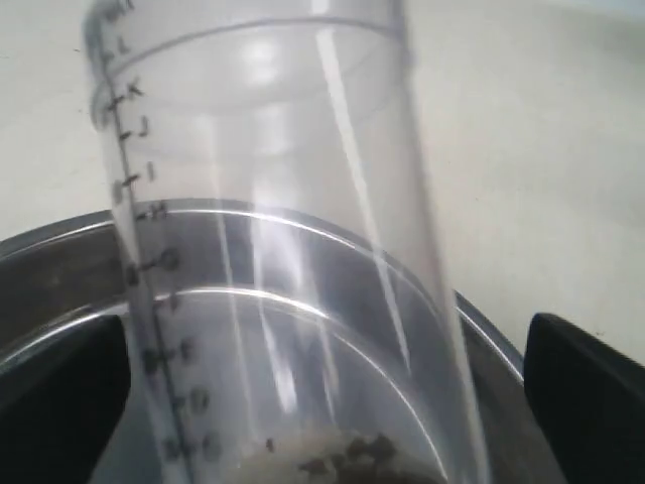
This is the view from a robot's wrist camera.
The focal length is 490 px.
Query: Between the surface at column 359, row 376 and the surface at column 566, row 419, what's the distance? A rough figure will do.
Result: 11 centimeters
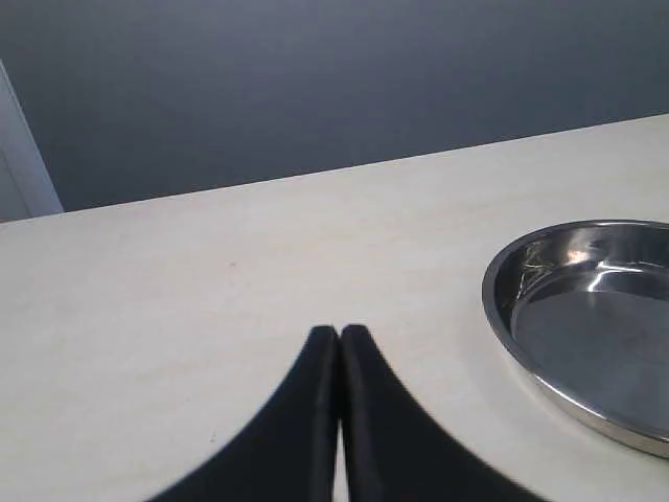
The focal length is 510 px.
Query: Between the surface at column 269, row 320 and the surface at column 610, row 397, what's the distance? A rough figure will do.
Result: 26 centimeters
